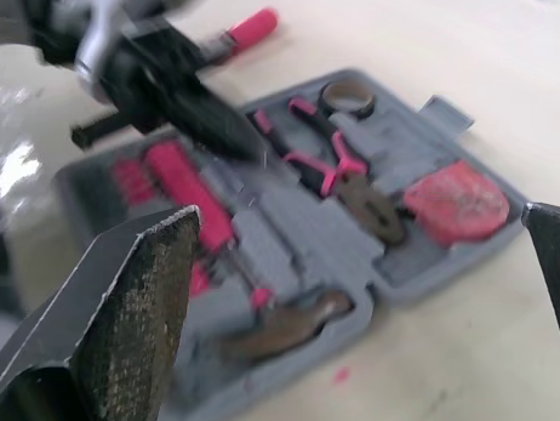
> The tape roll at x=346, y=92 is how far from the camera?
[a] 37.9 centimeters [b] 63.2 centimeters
a
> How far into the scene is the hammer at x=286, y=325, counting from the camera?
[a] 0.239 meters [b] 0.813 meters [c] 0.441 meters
a
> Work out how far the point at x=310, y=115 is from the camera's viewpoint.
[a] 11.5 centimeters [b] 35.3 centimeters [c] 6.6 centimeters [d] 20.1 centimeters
b
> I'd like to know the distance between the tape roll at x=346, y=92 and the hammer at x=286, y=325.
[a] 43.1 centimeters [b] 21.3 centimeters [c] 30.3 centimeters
b
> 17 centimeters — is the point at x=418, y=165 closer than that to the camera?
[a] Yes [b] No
b
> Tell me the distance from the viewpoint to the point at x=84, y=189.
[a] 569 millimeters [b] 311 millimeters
b
